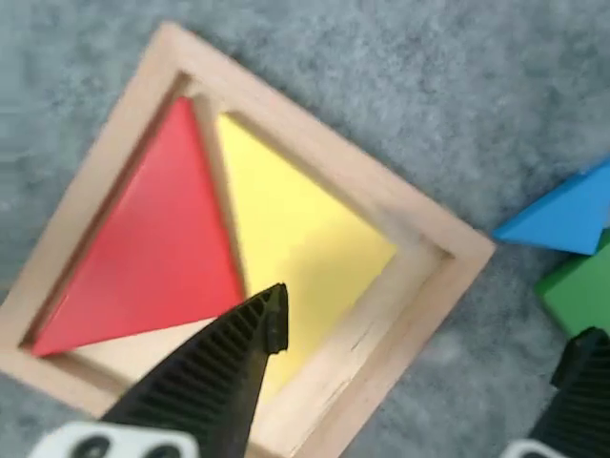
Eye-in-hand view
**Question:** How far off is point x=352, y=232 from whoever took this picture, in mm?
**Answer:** about 142 mm

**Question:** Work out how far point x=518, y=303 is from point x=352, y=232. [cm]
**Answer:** about 6.8 cm

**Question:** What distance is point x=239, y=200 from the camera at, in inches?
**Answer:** about 5.4 in

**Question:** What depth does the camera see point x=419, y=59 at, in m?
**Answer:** about 0.134 m

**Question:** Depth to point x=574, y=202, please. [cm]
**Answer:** about 13.9 cm

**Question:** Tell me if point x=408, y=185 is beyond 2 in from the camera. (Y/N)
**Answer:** Y

